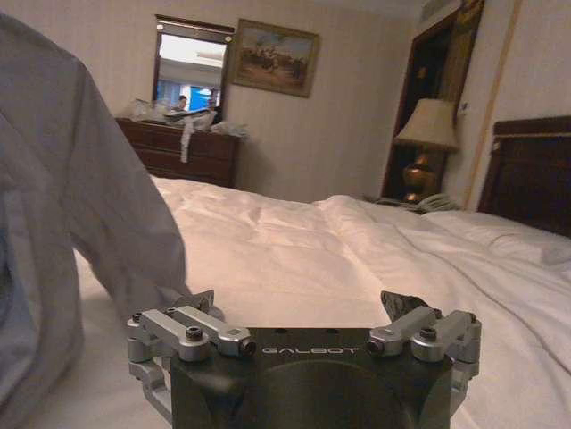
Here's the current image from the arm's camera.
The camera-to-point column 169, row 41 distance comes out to three hundred forty-two centimetres.
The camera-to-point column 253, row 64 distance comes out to three hundred fifty-five centimetres.
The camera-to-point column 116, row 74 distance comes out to three hundred fifty centimetres.
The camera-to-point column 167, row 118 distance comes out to three hundred twenty-two centimetres.
